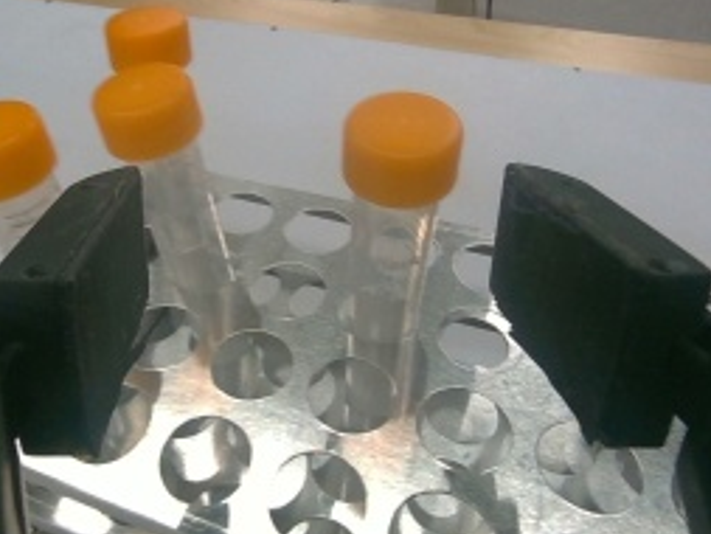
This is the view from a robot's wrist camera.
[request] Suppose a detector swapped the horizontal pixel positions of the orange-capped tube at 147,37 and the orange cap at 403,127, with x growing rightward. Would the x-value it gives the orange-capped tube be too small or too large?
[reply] Too large
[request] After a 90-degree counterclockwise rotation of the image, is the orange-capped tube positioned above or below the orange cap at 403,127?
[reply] Below
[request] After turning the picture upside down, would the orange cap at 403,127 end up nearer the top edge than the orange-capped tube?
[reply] Yes
